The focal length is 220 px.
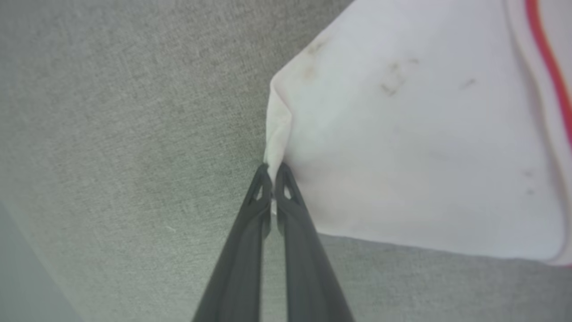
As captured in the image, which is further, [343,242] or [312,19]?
[343,242]

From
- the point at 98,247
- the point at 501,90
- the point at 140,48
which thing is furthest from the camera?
the point at 98,247

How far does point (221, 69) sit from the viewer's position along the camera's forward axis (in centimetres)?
8.9

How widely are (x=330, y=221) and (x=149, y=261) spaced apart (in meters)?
0.114

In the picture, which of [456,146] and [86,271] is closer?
[456,146]

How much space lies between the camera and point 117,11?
92 millimetres

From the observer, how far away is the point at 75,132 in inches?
4.55

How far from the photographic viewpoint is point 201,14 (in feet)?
0.279

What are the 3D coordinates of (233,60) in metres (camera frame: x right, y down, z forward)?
(-0.020, -0.037, 0.087)

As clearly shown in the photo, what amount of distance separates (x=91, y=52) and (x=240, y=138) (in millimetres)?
85

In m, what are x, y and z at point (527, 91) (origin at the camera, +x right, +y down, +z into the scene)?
(0.085, -0.022, 0.071)

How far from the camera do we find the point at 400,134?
8.5 centimetres

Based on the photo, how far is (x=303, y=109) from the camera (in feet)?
0.290

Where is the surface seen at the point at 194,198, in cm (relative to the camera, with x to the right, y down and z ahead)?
(-4.5, 2.2, 10.9)

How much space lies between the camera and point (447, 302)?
9.9 cm

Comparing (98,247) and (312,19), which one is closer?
(312,19)

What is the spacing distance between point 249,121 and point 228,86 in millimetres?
17

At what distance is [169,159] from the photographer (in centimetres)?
10.6

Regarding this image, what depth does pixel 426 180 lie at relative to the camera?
8.7cm

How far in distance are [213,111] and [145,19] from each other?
0.048m

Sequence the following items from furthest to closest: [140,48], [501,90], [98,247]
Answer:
[98,247] → [140,48] → [501,90]

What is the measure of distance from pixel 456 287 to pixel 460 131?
0.239 feet
